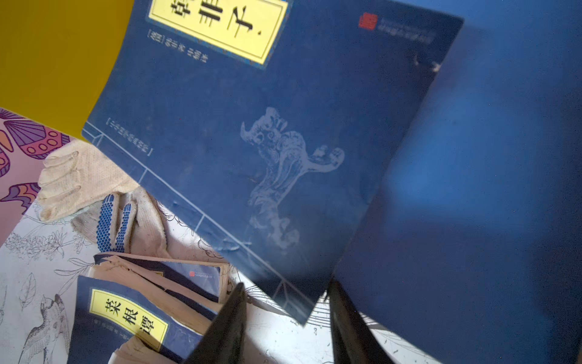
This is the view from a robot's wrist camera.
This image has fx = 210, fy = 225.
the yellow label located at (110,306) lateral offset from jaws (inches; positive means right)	-7.5
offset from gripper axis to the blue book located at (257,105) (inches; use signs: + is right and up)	(-0.5, 2.8)
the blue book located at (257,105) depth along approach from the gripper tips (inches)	1.8
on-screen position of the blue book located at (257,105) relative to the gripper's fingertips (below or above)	above
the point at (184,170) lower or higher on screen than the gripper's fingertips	higher
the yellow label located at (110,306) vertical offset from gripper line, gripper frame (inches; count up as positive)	-5.1
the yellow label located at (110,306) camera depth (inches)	8.8
